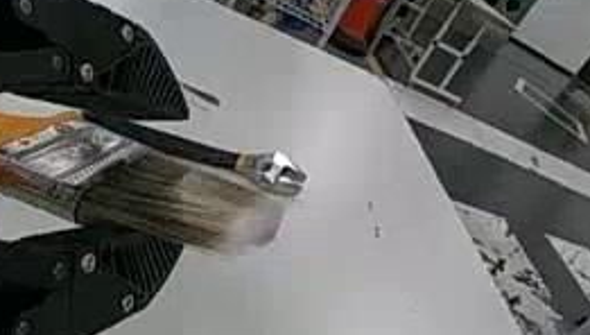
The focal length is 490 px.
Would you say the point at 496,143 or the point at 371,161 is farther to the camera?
the point at 496,143

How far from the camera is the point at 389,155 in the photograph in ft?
2.00

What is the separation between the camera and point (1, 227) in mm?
290

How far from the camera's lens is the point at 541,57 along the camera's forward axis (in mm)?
6273

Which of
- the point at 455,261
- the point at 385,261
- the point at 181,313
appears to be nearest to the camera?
the point at 181,313

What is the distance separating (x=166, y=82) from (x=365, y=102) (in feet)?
1.87

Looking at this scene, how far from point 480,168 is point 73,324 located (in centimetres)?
302.3

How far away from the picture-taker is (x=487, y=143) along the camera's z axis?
3.39 meters

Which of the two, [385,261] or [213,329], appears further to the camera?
[385,261]

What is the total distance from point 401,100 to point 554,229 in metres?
1.24

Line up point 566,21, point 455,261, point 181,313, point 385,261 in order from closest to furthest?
point 181,313 → point 385,261 → point 455,261 → point 566,21

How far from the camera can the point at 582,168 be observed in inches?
164.17

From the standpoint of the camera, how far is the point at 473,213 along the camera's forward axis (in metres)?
2.37

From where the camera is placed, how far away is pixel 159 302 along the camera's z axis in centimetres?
29.7

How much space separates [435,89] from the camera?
141.76 inches

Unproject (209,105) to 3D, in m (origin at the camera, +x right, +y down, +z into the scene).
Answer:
(-0.084, -0.062, 0.502)

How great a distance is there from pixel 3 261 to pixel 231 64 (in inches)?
20.06

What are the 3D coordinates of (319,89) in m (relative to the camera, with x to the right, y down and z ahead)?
(0.035, -0.107, 0.671)

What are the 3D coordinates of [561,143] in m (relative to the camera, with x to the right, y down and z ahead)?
(2.613, -0.232, 4.562)

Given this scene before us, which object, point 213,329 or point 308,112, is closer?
point 213,329

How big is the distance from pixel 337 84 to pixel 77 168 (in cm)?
56.7

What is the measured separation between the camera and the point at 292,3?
4.328 ft
